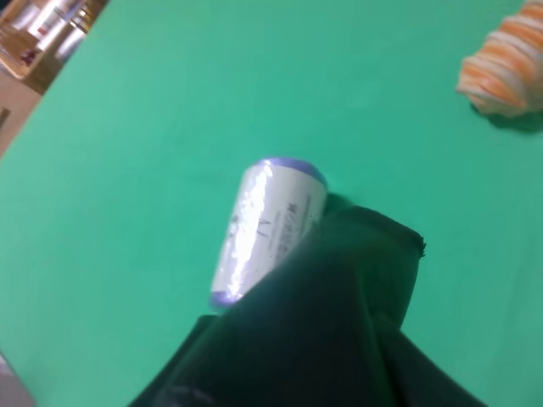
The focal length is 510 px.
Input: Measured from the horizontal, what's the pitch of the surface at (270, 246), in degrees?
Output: 32
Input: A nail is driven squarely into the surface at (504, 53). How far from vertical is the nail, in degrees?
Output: 10
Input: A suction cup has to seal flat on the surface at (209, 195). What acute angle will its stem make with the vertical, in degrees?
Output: 0
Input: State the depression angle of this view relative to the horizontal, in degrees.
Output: 48
